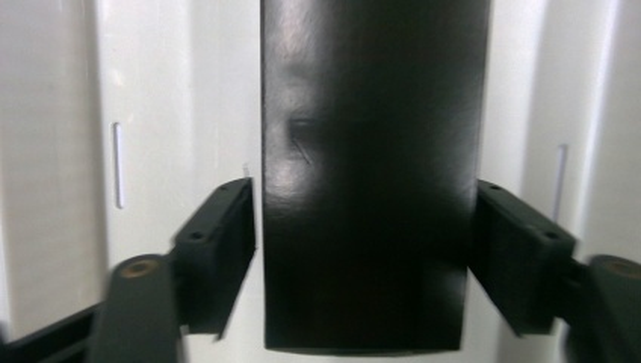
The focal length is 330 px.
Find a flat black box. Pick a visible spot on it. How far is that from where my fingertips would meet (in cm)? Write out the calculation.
Where the fingertips would meet: at (348, 203), depth ≈ 11.4 cm
Flat black box: at (371, 174), depth ≈ 7.5 cm
Ahead = object depth − fingertip depth = 7.5 − 11.4 = -3.9 cm
Right of the fingertips ≈ 0.2 cm
Down from the fingertips ≈ -0.9 cm
Total distance = √(ahead² + right² + down²) = √((-3.9)² + 0.2² + (-0.9)²) = 4.0 cm
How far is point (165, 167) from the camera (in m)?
0.131
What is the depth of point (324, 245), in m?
0.078
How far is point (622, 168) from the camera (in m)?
0.124
